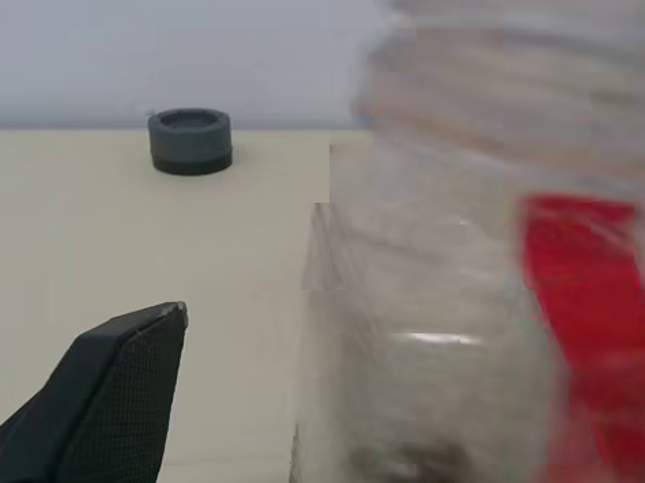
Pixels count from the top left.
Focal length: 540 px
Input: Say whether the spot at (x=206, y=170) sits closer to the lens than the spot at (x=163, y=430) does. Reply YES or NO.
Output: NO
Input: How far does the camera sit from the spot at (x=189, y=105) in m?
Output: roughly 0.495 m
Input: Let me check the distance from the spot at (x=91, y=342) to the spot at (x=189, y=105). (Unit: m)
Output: roughly 0.450 m
